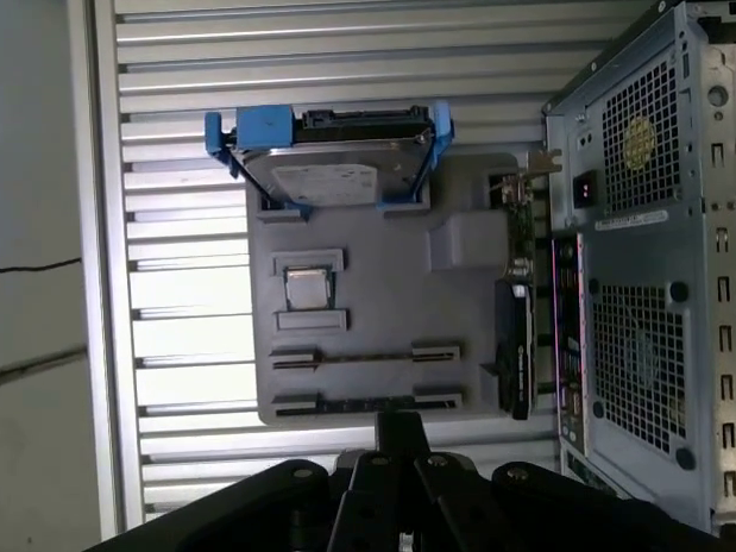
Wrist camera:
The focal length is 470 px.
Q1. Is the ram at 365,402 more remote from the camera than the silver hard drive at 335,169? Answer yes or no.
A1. yes

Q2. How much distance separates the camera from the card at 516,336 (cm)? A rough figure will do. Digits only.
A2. 30

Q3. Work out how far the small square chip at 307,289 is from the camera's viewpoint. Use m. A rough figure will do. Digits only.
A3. 0.36

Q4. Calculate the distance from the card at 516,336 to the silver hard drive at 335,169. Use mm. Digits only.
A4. 154

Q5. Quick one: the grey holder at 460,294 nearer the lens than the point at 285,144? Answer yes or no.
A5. no

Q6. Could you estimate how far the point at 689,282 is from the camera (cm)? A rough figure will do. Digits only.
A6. 22

